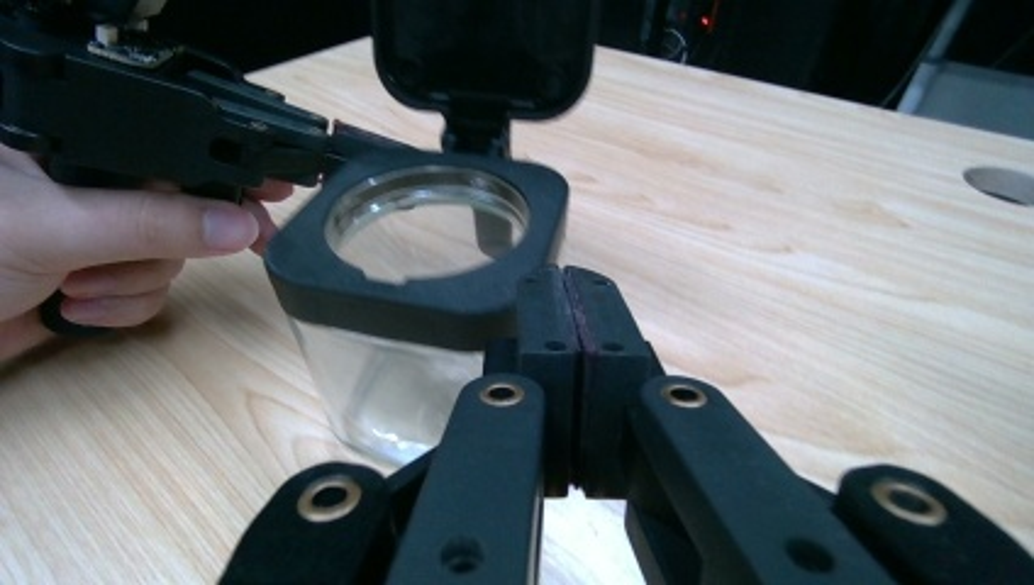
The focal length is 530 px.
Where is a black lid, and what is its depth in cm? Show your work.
Location: (476, 54)
Opposite edges: (376, 59), (591, 59)
Size in pixels = 591 - 376 = 215 px
Physical size ≈ 6.5 cm
Depth = focal length × physical size / size in pixels = 530 × 6.5 / 215 = 16.0 cm
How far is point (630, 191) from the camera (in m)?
0.31
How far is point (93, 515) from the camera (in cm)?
16.5
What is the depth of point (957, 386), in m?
0.20
